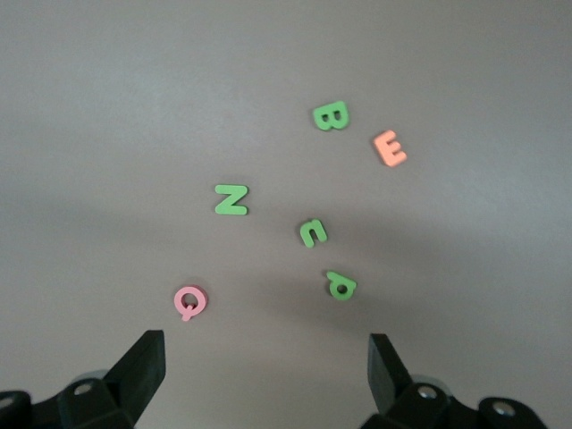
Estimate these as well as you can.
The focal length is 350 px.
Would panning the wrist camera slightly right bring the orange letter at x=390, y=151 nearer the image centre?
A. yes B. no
A
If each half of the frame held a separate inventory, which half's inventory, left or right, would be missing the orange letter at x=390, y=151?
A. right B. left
B
